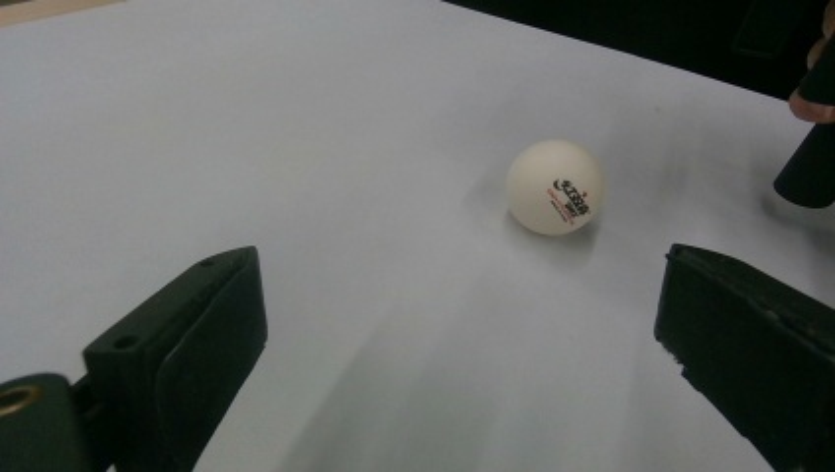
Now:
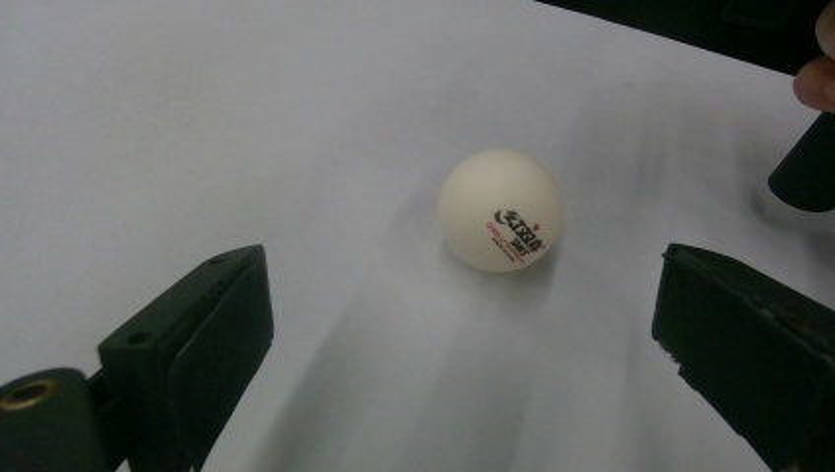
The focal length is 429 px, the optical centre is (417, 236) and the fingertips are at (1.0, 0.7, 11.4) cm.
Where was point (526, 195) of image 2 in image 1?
[578, 171]
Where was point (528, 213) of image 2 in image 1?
[579, 183]
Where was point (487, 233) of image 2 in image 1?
[547, 197]
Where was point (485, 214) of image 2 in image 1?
[546, 183]
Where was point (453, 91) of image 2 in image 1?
[510, 106]
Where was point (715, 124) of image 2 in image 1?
[732, 142]
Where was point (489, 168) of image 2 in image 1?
[549, 151]
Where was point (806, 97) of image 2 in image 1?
[800, 114]
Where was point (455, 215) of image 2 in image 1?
[521, 185]
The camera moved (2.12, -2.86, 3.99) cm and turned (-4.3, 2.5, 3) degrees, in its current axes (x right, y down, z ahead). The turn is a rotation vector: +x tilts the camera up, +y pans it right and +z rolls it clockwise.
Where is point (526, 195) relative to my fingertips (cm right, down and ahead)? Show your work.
In image 1: (578, 171)
Lens distortion: small
Without the rotation = (578, 171) rotated by (4.3, -2.5, -3) degrees = (555, 131)
Shift in y = 131 − 195 = -64 px
Pixels from centre = 131 − 236 = -105 px
Depth = (focal length × move down − pixels from centre × move ahead) ÷ shift = (429 × (-2.86) − (-105) × 3.99) ÷ (-64) = (-1226.94 − (-418.95)) ÷ (-64) = -807.99 ÷ (-64) = 12.6 cm
Right of the camera = (x − centre x) × depth ÷ focal length = (526 − 417) × 12.6 ÷ 429 = 3.2 cm
Down from the camera = (y − centre y) × depth ÷ focal length = (195 − 236) × 12.6 ÷ 429 = -1.2 cm
From the fingertips = (right, down, depth) − fingertips = (3.2, -1.2, 12.6) − (1.0, 0.7, 11.4) = (2.2, -1.9, 1.2) cm
Between the fingers? no
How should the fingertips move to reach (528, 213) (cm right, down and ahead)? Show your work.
In image 1: (579, 183)
Lens distortion: small
Without the rotation = (579, 183) rotated by (4.3, -2.5, -3) degrees = (556, 143)
Shift in y = 143 − 213 = -70 px
Pixels from centre = 143 − 236 = -93 px
Depth = (focal length × move down − pixels from centre × move ahead) ÷ shift = (429 × (-2.86) − (-93) × 3.99) ÷ (-70) = (-1226.94 − (-371.07)) ÷ (-70) = -855.87 ÷ (-70) = 12.2 cm
Right of the camera = (x − centre x) × depth ÷ focal length = (528 − 417) × 12.2 ÷ 429 = 3.2 cm
Down from the camera = (y − centre y) × depth ÷ focal length = (213 − 236) × 12.2 ÷ 429 = -0.7 cm
From the fingertips = (right, down, depth) − fingertips = (3.2, -0.7, 12.2) − (1.0, 0.7, 11.4) = (2.2, -1.4, 0.8) cm
Between the fingers? maybe
